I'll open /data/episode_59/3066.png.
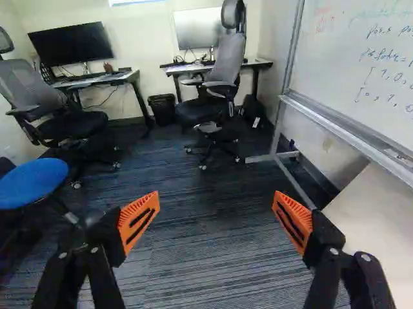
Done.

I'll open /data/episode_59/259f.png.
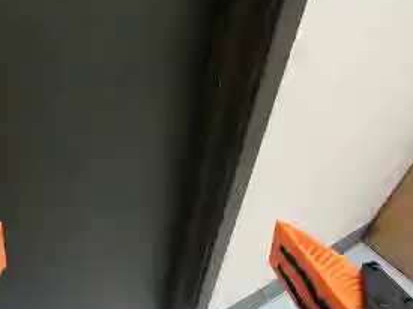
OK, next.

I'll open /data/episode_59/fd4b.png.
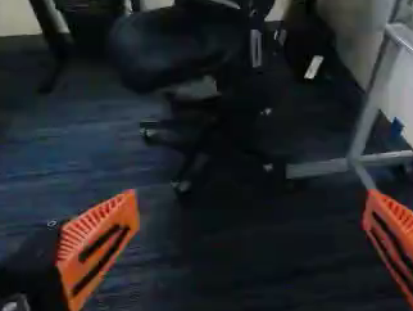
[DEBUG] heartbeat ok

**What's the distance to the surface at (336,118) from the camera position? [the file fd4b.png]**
4.9 feet.

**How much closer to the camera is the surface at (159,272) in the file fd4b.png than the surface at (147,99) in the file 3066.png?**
4.3 feet.

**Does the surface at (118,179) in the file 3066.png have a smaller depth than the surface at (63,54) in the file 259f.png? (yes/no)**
No.

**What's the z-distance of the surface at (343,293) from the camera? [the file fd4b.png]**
3.0 feet.

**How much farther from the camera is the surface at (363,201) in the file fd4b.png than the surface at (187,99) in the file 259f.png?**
2.0 feet.

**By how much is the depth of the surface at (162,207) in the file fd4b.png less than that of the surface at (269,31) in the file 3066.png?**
1.9 feet.

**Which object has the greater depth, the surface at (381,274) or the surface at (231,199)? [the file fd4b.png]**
The surface at (231,199).

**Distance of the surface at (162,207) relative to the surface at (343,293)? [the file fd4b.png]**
2.2 feet.

